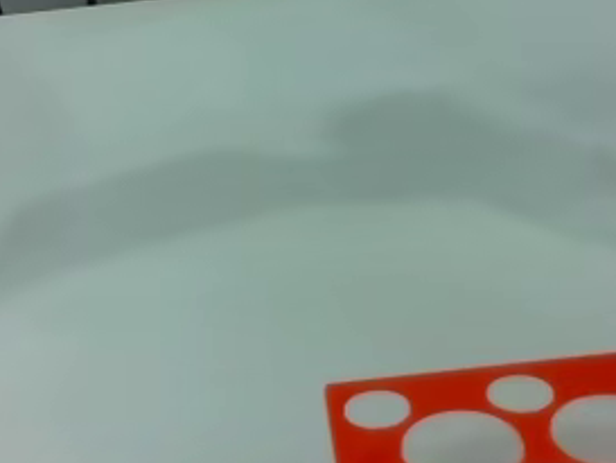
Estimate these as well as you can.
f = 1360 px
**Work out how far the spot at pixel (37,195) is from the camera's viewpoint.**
approx. 22.4in

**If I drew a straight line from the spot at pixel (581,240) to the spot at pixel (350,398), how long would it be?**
approx. 8.2in

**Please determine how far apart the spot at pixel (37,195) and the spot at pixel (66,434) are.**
approx. 6.3in

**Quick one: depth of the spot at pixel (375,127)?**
approx. 24.0in

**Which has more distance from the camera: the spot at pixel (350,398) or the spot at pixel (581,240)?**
the spot at pixel (581,240)

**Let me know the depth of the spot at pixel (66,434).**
approx. 17.1in

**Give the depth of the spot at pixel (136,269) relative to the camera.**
approx. 20.3in

